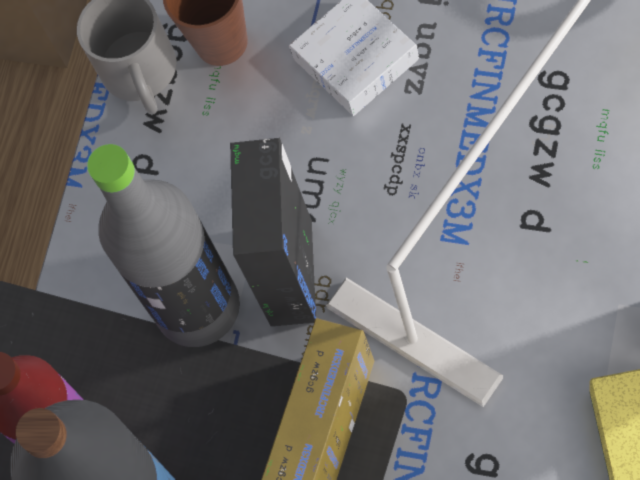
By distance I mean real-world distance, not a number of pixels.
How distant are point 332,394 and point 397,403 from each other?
0.09 metres

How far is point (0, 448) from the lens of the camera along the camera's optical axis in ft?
4.77

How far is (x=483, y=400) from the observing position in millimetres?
1399

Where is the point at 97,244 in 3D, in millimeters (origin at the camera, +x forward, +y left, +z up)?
(1514, 198, -4)

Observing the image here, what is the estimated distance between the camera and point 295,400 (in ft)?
4.42

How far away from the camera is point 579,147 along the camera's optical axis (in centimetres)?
148.2

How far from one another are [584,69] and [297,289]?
0.34 metres

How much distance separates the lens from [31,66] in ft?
8.82

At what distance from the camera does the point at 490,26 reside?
1.54 m

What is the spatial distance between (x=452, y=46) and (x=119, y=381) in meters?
0.42

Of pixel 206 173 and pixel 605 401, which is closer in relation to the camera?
pixel 605 401

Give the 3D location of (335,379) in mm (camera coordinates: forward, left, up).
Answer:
(1348, -12, -111)

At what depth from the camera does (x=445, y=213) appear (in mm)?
1477

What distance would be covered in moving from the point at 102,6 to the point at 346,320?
1.188 ft

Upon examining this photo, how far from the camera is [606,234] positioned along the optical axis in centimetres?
144.9

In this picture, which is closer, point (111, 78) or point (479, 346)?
point (479, 346)
